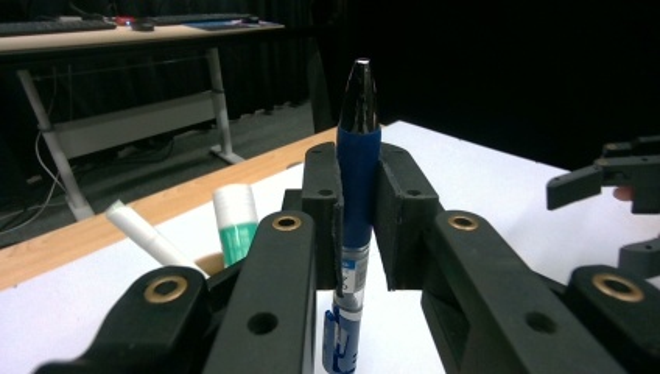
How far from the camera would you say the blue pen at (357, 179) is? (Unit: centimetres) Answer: 10.0 cm
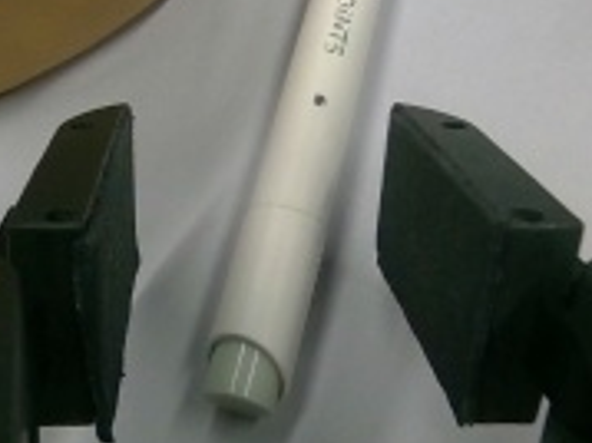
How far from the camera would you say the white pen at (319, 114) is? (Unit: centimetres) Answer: 11.8 cm
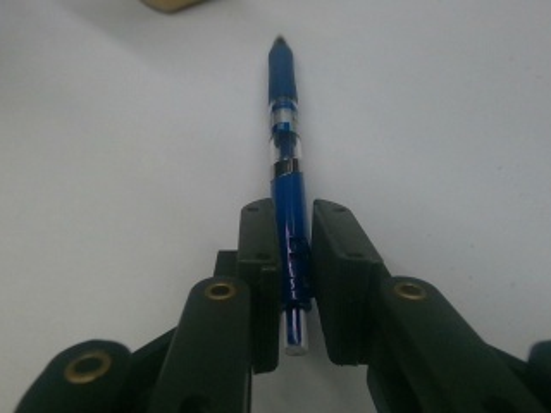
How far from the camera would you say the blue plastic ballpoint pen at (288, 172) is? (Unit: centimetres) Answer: 10.9 cm
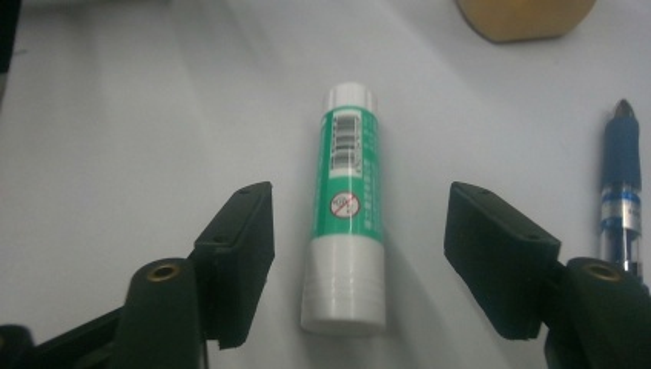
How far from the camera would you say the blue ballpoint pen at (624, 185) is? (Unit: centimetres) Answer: 12.7 cm
